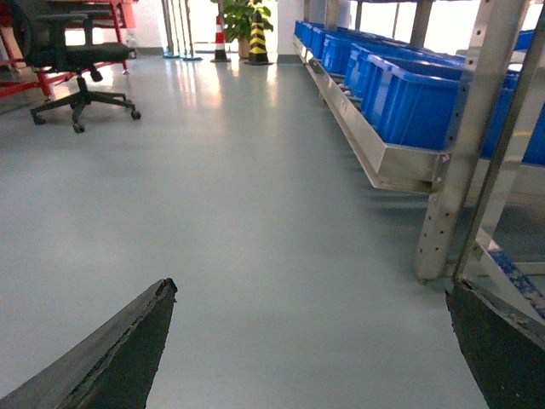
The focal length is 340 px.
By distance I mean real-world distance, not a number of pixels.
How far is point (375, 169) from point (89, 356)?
79.7 centimetres

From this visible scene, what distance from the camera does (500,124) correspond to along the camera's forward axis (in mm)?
791

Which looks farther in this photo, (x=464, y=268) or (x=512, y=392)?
(x=464, y=268)

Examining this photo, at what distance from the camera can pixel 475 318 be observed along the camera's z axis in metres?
0.086

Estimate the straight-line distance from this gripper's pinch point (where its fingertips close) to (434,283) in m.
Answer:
0.929

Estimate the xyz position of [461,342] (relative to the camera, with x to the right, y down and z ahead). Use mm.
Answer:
(51, 36, 93)

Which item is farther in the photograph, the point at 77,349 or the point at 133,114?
the point at 133,114

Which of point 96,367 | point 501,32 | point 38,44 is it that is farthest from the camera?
point 38,44

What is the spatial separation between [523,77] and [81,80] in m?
2.408

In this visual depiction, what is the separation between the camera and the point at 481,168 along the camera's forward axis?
0.801 m

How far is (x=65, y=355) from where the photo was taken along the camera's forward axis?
0.072m

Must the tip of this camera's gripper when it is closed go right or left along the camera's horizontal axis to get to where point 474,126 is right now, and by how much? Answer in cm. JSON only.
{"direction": "right", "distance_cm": 38.6}

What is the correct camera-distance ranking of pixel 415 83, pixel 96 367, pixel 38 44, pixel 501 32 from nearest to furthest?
1. pixel 96 367
2. pixel 501 32
3. pixel 415 83
4. pixel 38 44

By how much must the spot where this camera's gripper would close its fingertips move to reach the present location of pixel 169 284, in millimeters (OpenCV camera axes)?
(-41, -1, 0)

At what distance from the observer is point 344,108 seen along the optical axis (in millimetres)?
1158

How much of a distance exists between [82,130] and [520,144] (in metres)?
2.157

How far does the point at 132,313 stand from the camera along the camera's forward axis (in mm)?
83

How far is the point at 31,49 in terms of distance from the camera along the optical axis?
187.0cm

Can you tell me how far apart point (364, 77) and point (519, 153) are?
2.156 feet

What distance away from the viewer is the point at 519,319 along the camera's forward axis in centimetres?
7.8

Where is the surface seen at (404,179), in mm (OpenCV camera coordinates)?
(303, -80, 816)

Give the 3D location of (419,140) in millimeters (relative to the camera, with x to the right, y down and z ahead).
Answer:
(333, -170, 797)

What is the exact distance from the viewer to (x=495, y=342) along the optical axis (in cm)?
8.0

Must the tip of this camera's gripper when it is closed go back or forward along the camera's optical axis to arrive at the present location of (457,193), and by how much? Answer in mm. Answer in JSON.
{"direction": "forward", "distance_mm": 655}

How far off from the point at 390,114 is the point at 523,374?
2.650 feet

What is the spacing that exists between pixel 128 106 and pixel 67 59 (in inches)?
16.26

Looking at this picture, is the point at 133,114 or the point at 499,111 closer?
the point at 499,111
